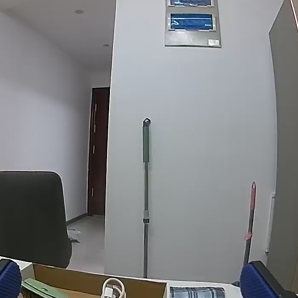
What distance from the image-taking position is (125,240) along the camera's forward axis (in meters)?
1.435

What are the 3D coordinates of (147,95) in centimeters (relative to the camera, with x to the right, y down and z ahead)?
(-0.7, -30.2, 147.4)

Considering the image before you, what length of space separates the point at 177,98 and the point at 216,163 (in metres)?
0.415

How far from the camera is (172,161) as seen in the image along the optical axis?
4.668ft

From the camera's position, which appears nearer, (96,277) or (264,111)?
(96,277)

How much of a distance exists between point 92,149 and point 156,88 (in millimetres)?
3061

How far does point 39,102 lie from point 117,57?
68.36 inches

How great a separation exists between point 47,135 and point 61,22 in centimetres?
139.1

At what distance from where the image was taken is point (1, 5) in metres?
1.929

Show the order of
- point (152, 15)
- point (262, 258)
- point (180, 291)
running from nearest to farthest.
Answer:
point (180, 291), point (262, 258), point (152, 15)

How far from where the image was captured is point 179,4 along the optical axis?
1467mm

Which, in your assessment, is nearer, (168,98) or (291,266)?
(291,266)

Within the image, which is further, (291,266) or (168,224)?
(168,224)

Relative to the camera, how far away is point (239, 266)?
131.0cm

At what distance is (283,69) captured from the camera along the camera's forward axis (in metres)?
1.150

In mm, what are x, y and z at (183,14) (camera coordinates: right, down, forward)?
(220, -830, 1460)

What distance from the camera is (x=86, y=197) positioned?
13.883 ft

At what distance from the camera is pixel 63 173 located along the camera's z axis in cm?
350.2

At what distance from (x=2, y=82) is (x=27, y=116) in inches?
22.07

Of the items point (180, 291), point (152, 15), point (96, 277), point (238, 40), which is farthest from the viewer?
point (152, 15)

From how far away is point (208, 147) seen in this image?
139.3cm

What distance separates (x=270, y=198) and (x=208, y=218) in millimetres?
369

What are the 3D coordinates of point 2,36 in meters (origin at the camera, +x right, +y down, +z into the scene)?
(-1.384, -1.155, 2.098)
